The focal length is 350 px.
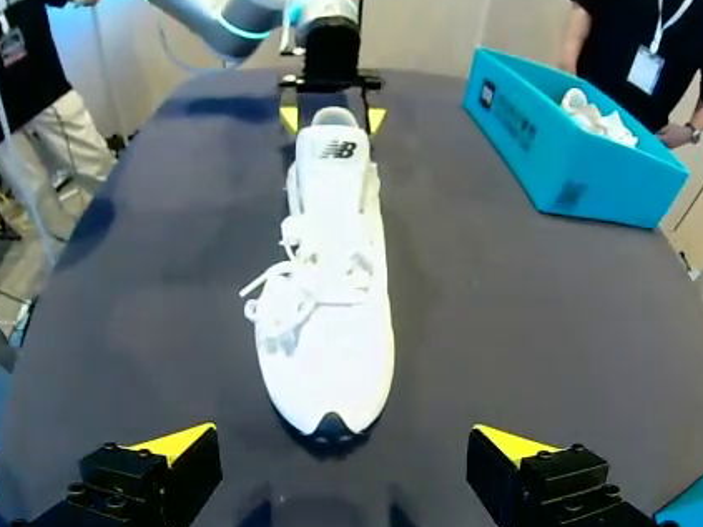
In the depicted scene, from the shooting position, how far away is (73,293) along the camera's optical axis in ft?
0.99

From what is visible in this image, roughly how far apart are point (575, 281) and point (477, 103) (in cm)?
41.1

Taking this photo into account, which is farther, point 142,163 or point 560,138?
point 142,163

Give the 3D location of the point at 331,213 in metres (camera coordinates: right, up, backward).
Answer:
(-0.016, 0.040, -0.277)

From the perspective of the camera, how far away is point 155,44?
1.49 meters

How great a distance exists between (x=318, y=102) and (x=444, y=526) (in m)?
0.67

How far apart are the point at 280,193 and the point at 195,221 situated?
0.354ft

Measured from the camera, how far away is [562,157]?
379mm

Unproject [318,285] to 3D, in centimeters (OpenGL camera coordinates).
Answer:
(-2.2, -1.5, -23.6)

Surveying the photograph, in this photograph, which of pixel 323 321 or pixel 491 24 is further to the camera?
pixel 491 24

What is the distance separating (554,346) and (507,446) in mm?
269

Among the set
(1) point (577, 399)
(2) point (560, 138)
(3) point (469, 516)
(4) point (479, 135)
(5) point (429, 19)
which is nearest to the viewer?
(3) point (469, 516)

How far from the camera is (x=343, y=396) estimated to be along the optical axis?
0.21 meters

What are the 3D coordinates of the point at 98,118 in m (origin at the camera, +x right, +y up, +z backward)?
(-1.614, 0.999, -1.698)

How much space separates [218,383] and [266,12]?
51.9cm

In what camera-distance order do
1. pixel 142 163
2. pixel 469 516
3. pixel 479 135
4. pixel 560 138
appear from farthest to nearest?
pixel 479 135 > pixel 142 163 > pixel 560 138 > pixel 469 516

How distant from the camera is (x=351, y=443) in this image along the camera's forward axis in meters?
0.23

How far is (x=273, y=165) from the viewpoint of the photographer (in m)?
0.46

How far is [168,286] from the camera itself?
315 mm

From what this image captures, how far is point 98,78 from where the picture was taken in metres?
1.50

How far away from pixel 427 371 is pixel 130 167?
519 mm

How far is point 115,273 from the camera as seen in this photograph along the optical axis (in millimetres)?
322

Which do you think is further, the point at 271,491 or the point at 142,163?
the point at 142,163
